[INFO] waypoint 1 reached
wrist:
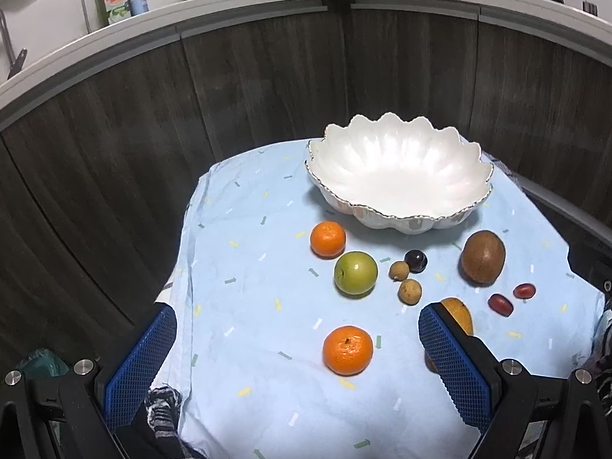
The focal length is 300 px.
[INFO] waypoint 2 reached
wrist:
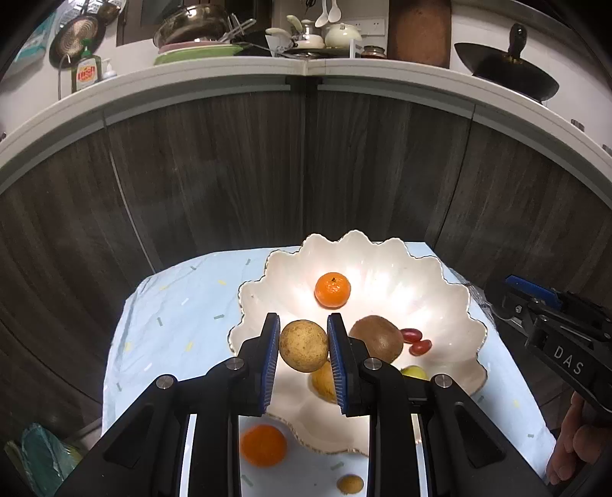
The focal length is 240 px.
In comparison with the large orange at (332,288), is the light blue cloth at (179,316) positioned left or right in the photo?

left

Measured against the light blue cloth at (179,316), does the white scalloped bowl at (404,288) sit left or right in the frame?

right

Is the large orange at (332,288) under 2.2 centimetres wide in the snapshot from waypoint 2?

no

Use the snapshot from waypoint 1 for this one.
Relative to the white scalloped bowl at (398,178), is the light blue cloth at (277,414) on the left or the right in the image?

left

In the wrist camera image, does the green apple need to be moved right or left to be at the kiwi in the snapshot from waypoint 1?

right

